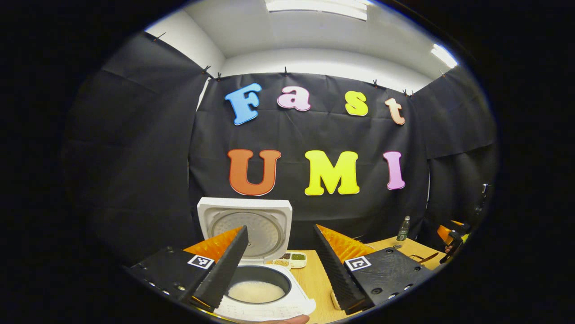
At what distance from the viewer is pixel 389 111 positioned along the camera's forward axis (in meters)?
0.894

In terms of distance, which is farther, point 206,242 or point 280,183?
point 280,183

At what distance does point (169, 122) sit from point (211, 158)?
0.390 m

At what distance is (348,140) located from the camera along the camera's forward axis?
2.922 feet

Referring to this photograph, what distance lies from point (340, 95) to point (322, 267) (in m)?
1.256

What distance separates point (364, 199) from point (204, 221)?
887mm

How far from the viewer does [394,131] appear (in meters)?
0.863

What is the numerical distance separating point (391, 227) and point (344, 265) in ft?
3.635

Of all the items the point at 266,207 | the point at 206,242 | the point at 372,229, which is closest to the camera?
the point at 206,242

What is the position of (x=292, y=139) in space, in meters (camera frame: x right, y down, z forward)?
(0.039, -0.171, 0.892)

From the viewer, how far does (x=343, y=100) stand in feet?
3.054

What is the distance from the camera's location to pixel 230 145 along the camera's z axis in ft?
2.840

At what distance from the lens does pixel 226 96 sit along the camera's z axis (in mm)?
912

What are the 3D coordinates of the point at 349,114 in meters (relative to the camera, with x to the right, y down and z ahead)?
(0.460, -0.398, 0.918)

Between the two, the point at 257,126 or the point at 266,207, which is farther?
the point at 257,126

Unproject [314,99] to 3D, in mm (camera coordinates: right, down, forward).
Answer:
(205, -524, 937)

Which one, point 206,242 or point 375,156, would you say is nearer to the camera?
point 206,242

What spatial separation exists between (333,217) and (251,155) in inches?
26.37

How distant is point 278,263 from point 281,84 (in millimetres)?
1292

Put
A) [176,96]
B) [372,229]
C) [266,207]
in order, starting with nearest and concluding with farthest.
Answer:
1. [266,207]
2. [176,96]
3. [372,229]

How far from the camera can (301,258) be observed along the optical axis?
0.570 metres

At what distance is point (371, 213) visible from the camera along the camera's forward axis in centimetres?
78.2

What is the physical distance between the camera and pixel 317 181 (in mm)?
844
